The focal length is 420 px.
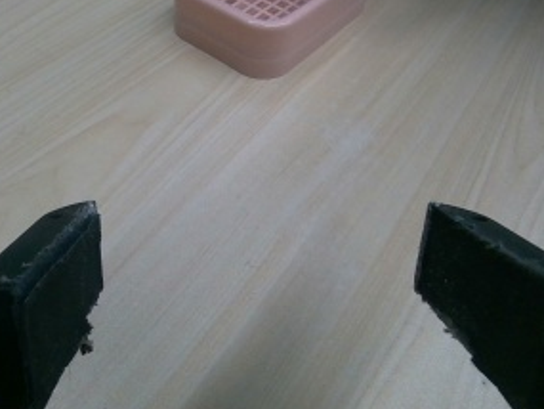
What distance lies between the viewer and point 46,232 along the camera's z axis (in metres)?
0.076

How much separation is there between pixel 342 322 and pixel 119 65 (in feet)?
0.630

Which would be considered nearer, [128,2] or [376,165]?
[376,165]

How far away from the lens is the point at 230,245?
188 millimetres

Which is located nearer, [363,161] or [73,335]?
[73,335]

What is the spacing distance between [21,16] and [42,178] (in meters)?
0.142

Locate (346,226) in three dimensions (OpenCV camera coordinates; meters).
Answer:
(0.034, 0.010, 0.201)

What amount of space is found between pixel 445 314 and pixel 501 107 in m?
0.206

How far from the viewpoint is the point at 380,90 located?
0.254 m

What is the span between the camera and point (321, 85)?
0.826ft

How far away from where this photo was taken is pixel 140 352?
158 mm

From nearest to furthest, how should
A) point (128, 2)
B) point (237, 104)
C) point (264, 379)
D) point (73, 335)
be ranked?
point (73, 335) < point (264, 379) < point (237, 104) < point (128, 2)

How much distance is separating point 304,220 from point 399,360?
71 millimetres

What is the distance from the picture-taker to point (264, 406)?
0.508 ft

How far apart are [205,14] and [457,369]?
21.7cm

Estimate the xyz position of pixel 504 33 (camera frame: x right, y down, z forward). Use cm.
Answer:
(15.7, -11.7, 29.9)

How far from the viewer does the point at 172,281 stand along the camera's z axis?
175 mm

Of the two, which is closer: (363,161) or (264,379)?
(264,379)

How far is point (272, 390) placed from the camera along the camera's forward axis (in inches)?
6.21

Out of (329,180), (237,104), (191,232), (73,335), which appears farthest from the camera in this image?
(237,104)

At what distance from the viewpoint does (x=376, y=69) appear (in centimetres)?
26.5

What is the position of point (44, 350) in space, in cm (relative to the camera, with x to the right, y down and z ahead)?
(-3.9, 2.5, 6.8)

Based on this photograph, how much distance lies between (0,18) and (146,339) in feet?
0.791
